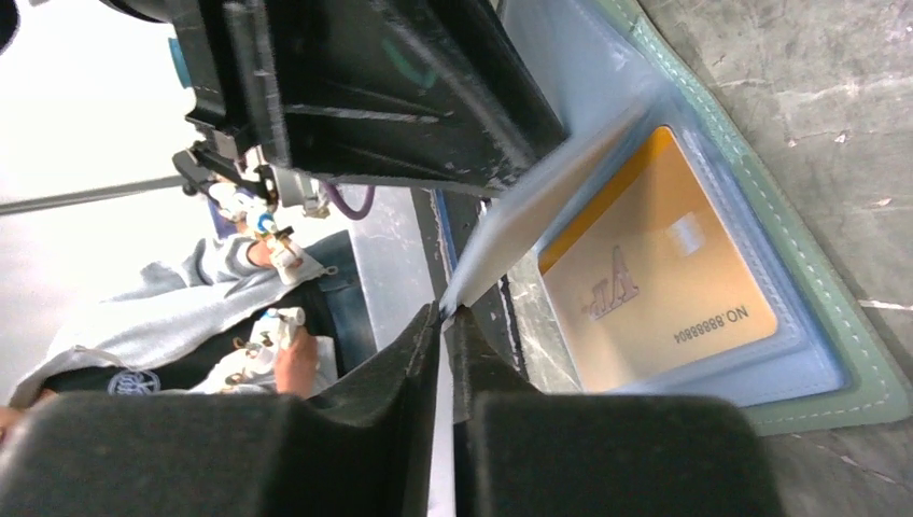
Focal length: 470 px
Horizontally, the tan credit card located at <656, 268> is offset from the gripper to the right.
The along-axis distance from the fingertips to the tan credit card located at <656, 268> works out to 6 mm.
